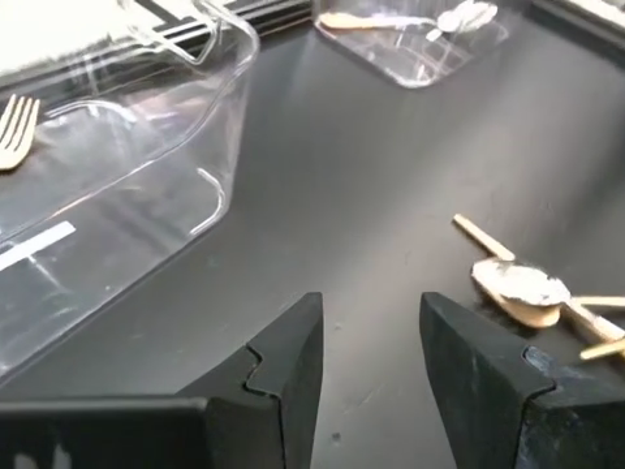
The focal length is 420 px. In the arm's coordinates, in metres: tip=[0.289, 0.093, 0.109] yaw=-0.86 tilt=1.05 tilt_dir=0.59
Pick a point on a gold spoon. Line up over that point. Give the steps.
Gold spoon: at (595, 351)
Where the gripper would land: (305, 433)
Error right in the picture ≈ 0.173 m
Error up in the picture ≈ 0.053 m
Picture right, in the arm's axes = (cos(yaw), sin(yaw)) = (cos(-0.86), sin(-0.86)) = (0.652, -0.758)
Picture up, in the arm's axes = (-sin(yaw), cos(yaw)) = (0.758, 0.652)
Move = error right * picture right + error up * picture up = 0.173 * (0.652, -0.758) + 0.053 * (0.758, 0.652) = (0.153, -0.097) m
Goal = tip + move = (0.289, 0.093) + (0.153, -0.097) = (0.442, -0.004) m
Distance to move = sqrt(0.153^2 + (-0.097)^2) = 0.181 m
Already lined up (within 0.02 m)? 0.181 >= 0.02, so no
